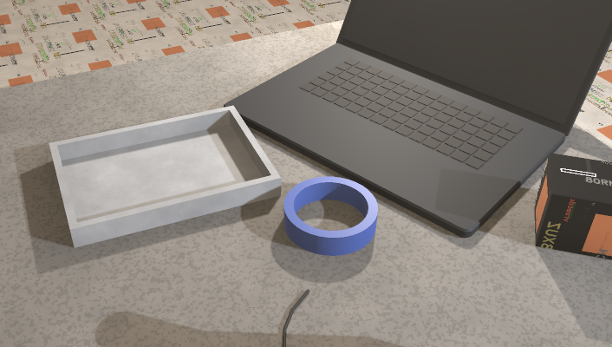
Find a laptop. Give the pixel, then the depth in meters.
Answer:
(449, 80), 0.912 meters

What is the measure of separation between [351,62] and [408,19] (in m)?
0.097

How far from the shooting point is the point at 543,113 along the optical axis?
0.845 metres

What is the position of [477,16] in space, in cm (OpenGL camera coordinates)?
(22.2, 20.4, -88.9)

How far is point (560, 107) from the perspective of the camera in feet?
2.735

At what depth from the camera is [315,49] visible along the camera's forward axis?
101.3 cm

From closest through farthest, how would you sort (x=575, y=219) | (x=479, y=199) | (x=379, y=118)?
(x=575, y=219)
(x=479, y=199)
(x=379, y=118)

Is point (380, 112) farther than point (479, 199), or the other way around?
point (380, 112)

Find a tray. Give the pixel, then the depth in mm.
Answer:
(160,173), 762 mm

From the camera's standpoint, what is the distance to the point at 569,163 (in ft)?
2.256

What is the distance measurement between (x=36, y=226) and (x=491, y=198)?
473mm

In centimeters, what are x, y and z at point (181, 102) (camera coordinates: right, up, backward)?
(-16.1, 9.2, -88.7)

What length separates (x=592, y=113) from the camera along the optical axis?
2.061 m

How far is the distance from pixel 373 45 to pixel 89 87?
1.296ft

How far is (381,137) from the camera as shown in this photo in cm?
81.5

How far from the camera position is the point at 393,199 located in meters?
0.734

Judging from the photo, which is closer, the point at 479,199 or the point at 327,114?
the point at 479,199

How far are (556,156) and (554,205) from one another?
6.5cm

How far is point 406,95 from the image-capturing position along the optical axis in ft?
2.922
